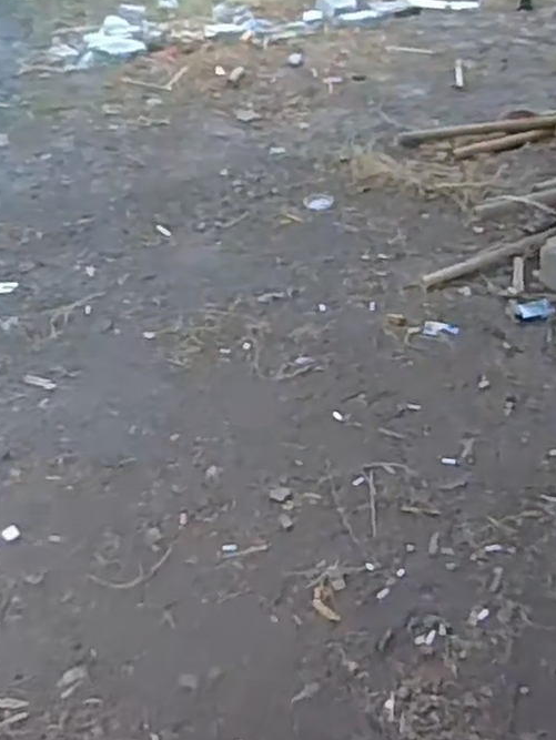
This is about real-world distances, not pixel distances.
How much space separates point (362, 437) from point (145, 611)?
54.3 cm

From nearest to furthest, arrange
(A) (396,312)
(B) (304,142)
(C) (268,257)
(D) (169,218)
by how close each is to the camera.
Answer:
(A) (396,312)
(C) (268,257)
(D) (169,218)
(B) (304,142)

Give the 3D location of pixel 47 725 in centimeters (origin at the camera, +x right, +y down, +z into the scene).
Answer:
(-33.6, 51.7, 115.3)

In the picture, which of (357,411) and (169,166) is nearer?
(357,411)

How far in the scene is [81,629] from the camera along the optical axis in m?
1.278

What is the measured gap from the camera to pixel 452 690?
45.47 inches

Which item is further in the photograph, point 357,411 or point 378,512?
point 357,411

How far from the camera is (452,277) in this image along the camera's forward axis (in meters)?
2.031

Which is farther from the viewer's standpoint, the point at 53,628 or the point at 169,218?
the point at 169,218

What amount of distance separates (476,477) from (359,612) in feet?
1.217

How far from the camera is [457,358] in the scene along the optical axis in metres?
1.763

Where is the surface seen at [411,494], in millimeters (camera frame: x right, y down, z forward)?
(245, 228, 1455)

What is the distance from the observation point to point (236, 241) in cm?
223.6

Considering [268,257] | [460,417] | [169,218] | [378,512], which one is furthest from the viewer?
[169,218]

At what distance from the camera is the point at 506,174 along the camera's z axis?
238.7cm

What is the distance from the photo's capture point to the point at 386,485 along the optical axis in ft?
4.844

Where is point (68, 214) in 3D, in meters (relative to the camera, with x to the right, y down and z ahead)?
(-0.617, -0.457, 2.380)

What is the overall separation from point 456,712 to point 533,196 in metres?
1.552

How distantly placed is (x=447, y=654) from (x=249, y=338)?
88.6 centimetres

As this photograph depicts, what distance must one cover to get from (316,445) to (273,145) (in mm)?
1470

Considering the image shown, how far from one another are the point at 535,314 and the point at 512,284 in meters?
0.129

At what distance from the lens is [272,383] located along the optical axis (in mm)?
1712

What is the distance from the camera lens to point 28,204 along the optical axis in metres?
2.429
